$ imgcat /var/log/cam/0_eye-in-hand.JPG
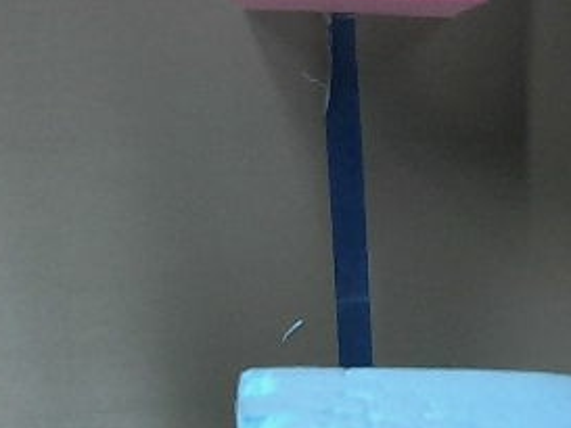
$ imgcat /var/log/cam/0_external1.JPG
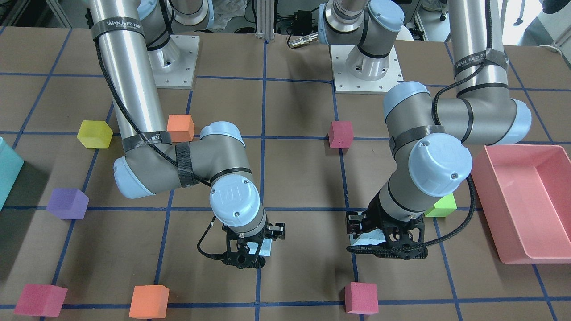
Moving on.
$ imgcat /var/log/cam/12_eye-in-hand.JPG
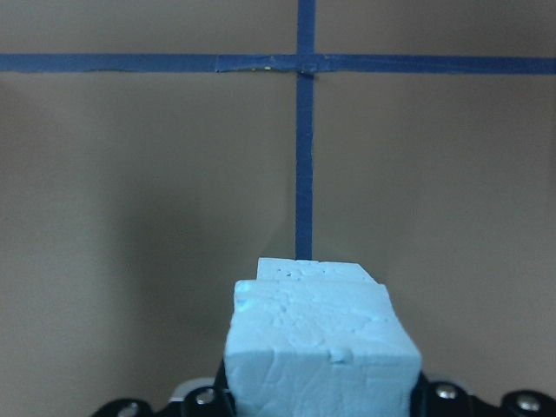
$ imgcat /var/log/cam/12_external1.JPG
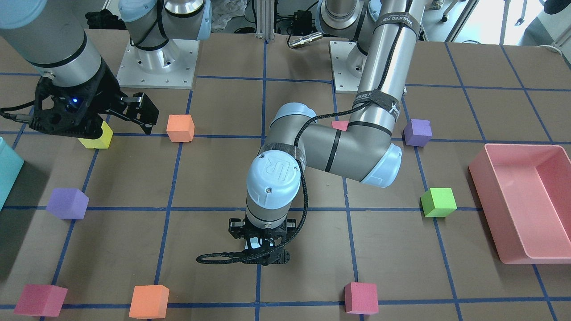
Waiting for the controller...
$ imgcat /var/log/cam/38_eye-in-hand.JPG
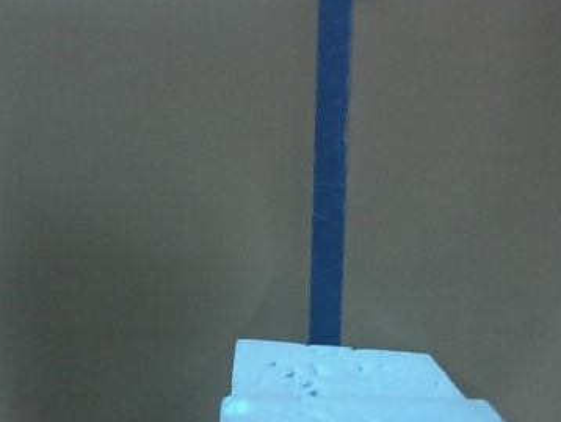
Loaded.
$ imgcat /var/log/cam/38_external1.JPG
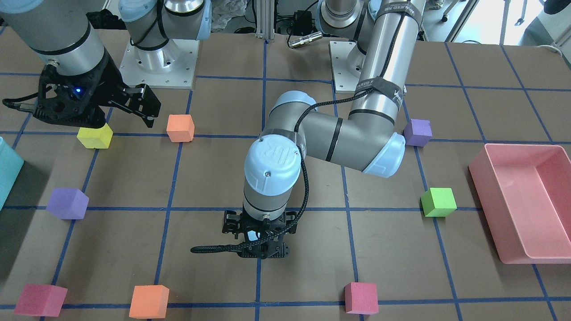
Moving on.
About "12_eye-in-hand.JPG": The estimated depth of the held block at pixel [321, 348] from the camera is 116 mm.
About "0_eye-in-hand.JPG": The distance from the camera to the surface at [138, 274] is 280 mm.
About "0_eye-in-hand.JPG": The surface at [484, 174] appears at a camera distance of 273 mm.
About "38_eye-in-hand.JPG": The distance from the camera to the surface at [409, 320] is 222 mm.
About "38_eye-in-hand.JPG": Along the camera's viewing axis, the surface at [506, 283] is 222 mm out.
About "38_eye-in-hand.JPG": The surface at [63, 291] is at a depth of 218 mm.
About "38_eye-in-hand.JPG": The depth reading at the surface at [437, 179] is 219 mm.
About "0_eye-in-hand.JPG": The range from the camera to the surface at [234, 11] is 268 mm.
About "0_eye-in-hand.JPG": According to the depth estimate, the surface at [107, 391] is 285 mm from the camera.
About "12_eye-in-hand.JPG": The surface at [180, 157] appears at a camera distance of 227 mm.
